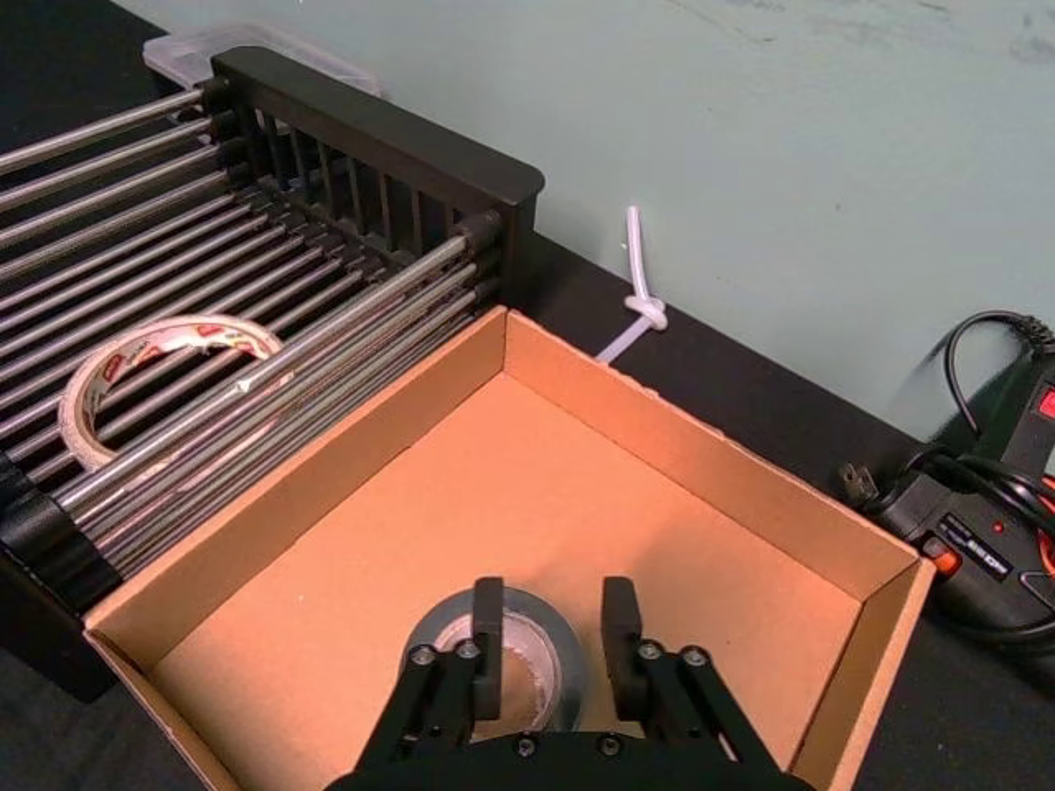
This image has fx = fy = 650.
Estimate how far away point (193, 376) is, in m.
0.294
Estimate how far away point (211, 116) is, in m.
0.359
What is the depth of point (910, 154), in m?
0.259
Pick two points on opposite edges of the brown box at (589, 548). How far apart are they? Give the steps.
Real size ≈ 25.0 cm
Endpoints: (173, 550), (907, 548)
Apparent size = √((907 − 173)² + (550 − 548)²) = 734 px
